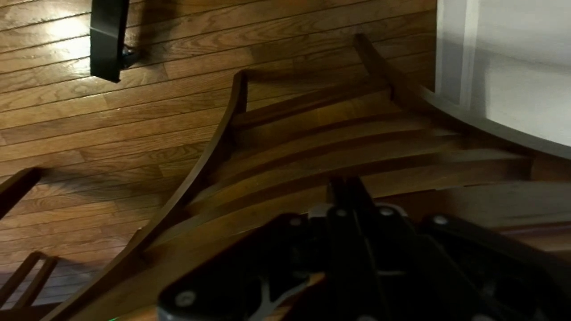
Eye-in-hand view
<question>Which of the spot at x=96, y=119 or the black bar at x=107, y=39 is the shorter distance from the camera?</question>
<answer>The black bar at x=107, y=39.</answer>
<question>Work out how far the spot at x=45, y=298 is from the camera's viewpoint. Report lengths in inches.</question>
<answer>Approximately 60.6 inches.</answer>
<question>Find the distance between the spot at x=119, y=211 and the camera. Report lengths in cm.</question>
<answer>Approximately 132.5 centimetres.</answer>
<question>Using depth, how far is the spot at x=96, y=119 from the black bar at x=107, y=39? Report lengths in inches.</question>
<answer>Approximately 14.4 inches.</answer>
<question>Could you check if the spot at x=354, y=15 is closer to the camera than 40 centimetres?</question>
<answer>No.</answer>
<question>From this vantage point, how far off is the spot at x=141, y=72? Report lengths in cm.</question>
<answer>Approximately 105.5 centimetres.</answer>
